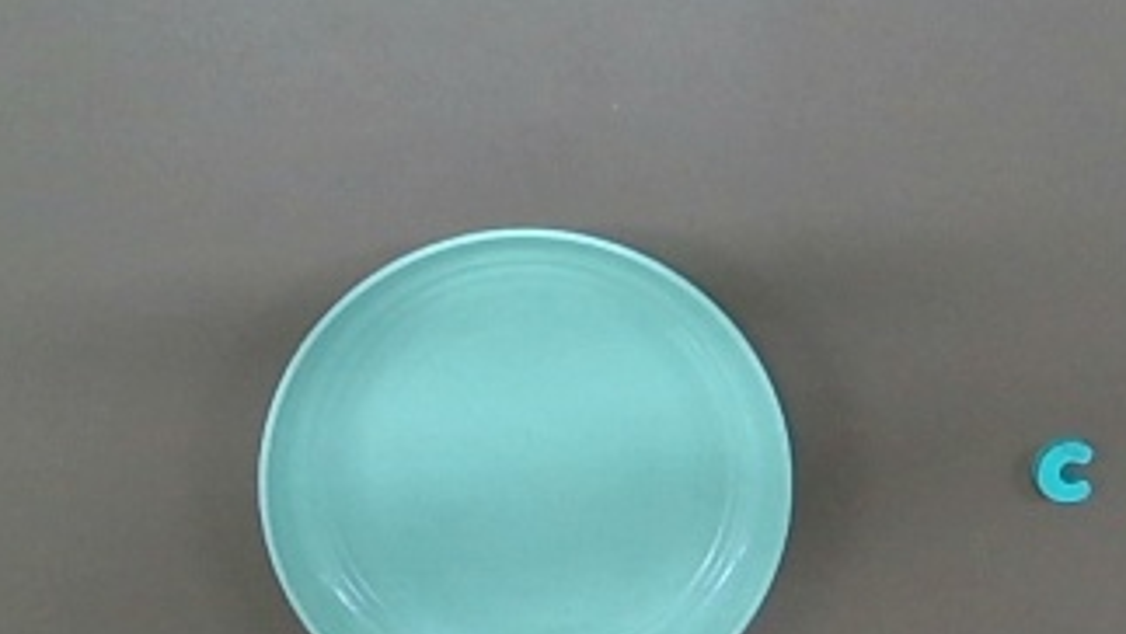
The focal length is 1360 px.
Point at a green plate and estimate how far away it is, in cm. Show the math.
Pixel: (528, 482)
Edges: (259, 484), (789, 484)
Size in the image = 789 − 259 = 530 px
Actual size ≈ 19.7 cm
Depth = focal length × actual size ÷ size in the image = 1360 × 19.7 ÷ 530 = 50.6 cm
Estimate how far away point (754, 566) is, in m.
0.51
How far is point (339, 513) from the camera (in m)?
0.52
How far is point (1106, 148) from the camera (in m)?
0.51
